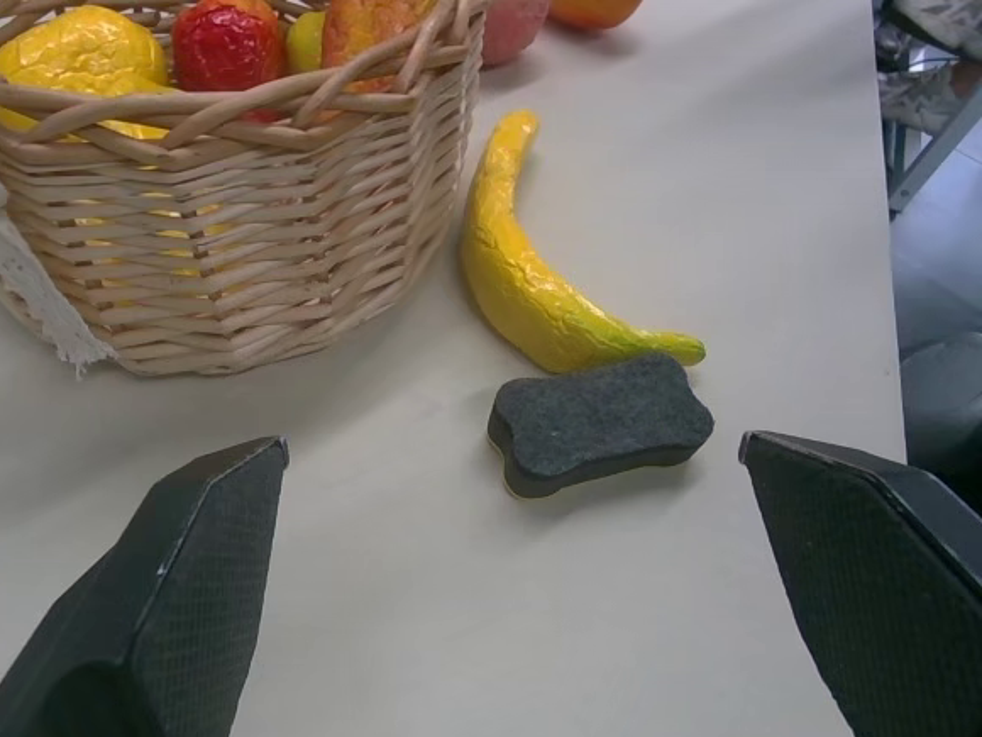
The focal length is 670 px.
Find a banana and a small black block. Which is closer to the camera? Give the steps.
Banana: pixel (532, 305), depth: about 24.1 cm
Small black block: pixel (566, 431), depth: about 21.0 cm
Compare the depths: 21.0 < 24.1
Answer: small black block
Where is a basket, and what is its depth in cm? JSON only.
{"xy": [227, 244], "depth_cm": 19.2}
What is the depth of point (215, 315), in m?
0.218
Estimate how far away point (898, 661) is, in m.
0.068
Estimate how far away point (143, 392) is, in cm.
24.1
